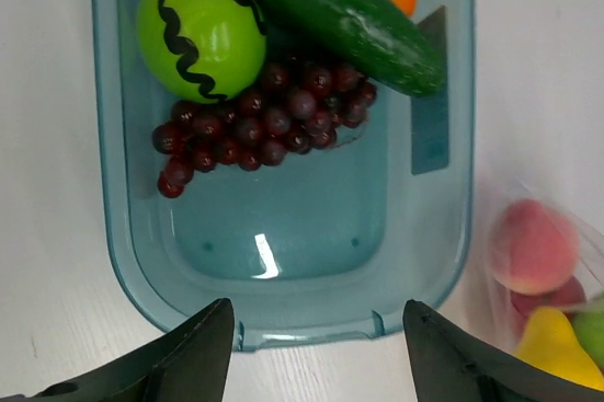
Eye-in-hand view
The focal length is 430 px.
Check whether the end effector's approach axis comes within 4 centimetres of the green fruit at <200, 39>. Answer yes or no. No
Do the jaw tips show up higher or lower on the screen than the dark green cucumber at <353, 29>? In the image, the jaw tips appear lower than the dark green cucumber at <353, 29>.
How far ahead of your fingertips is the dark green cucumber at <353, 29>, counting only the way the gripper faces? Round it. 21 centimetres more.
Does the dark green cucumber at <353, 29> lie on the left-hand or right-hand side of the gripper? Going by the photo, right.
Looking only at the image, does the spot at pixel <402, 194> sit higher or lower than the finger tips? In the image, the spot at pixel <402, 194> appears higher than the finger tips.
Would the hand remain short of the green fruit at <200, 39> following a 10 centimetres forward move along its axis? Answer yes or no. Yes
